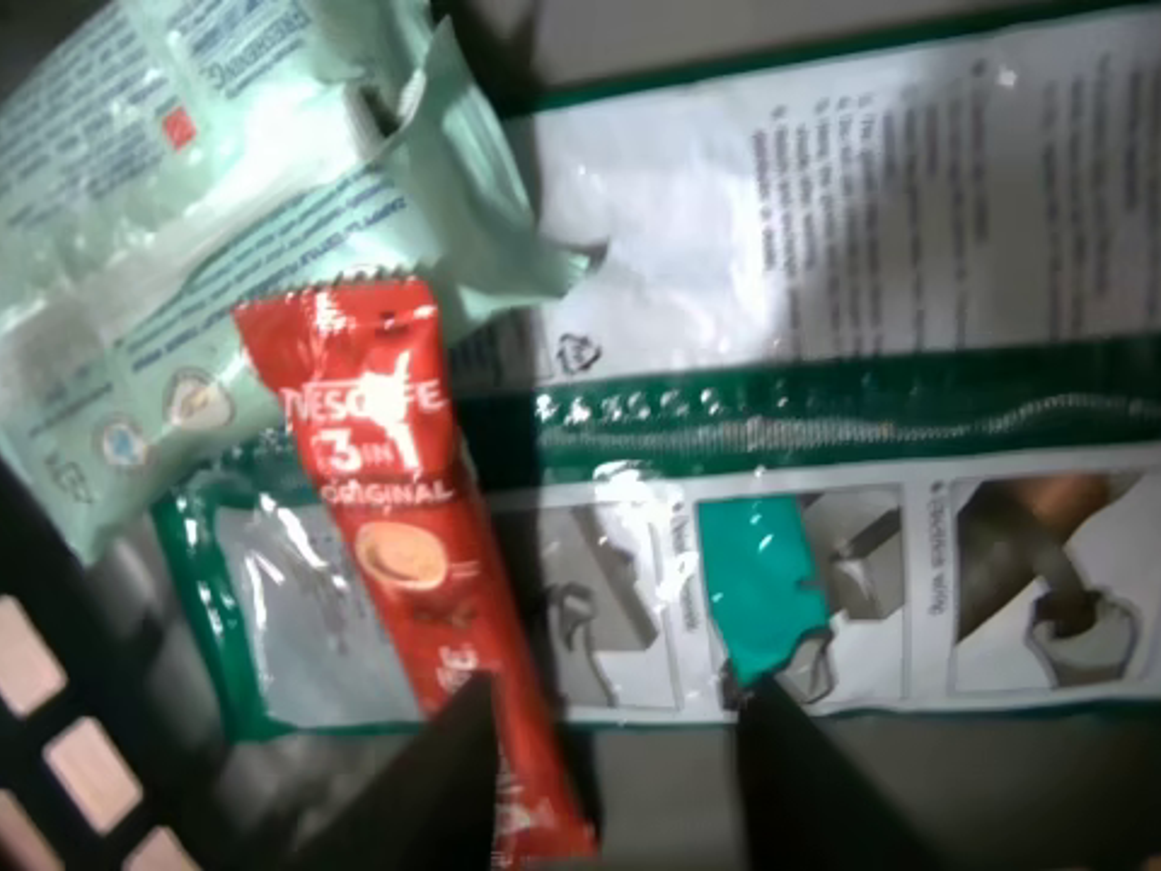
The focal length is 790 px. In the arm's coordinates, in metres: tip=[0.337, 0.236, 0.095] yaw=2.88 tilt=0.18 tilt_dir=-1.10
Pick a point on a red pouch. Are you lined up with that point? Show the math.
Red pouch: at (347, 349)
Going straight down, the gripper lands at: (647, 506)
Error right in the picture ≈ -0.047 m
Error up in the picture ≈ 0.034 m
Picture right, in the arm's axes = (cos(yaw), sin(yaw)) = (cos(2.88), sin(2.88)) = (-0.966, 0.259)
Picture up, in the arm's axes = (-sin(yaw), cos(yaw)) = (-0.259, -0.966)
Move = error right × picture right + error up × picture up = -0.047 × (-0.966, 0.259) + 0.034 × (-0.259, -0.966) = (0.037, -0.045) m
New position = tip + move = (0.337, 0.236) + (0.037, -0.045) = (0.374, 0.191) m
Length of the move = √(0.037² + (-0.045)²) = 0.058 m
Lined up (within 0.02 m)? 0.058 ≥ 0.02, so no
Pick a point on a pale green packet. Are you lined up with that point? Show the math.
Pale green packet: at (78, 310)
Going straight down, the gripper lands at: (647, 506)
Error right in the picture ≈ -0.100 m
Error up in the picture ≈ 0.038 m
Picture right, in the arm's axes = (cos(yaw), sin(yaw)) = (cos(2.88), sin(2.88)) = (-0.966, 0.259)
Picture up, in the arm's axes = (-sin(yaw), cos(yaw)) = (-0.259, -0.966)
Move = error right × picture right + error up × picture up = -0.100 × (-0.966, 0.259) + 0.038 × (-0.259, -0.966) = (0.087, -0.063) m
New position = tip + move = (0.337, 0.236) + (0.087, -0.063) = (0.424, 0.173) m
Length of the move = √(0.087² + (-0.063)²) = 0.107 m
Lined up (within 0.02 m)? 0.107 ≥ 0.02, so no
